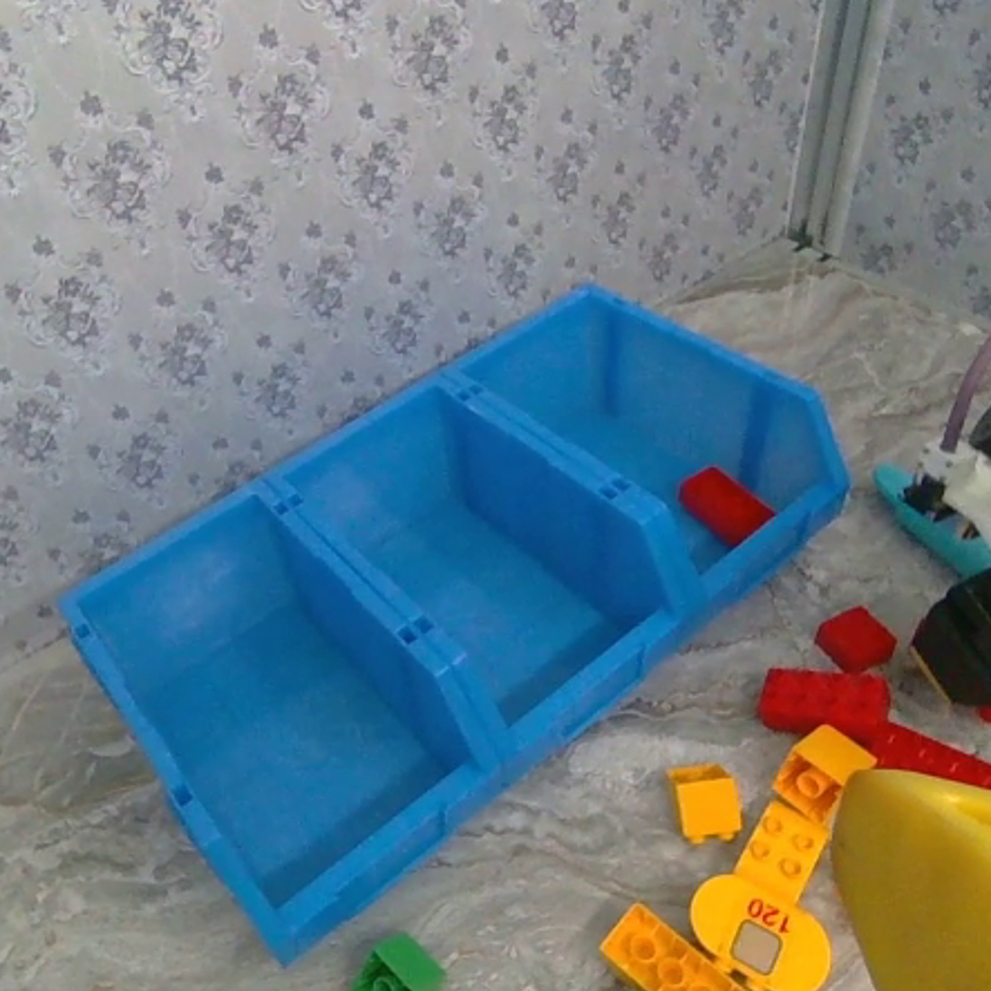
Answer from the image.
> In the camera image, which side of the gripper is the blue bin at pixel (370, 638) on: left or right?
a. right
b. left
b
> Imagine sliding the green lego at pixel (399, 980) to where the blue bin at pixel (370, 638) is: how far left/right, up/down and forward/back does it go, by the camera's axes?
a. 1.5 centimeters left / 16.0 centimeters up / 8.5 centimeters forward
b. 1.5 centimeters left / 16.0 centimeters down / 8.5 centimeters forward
a
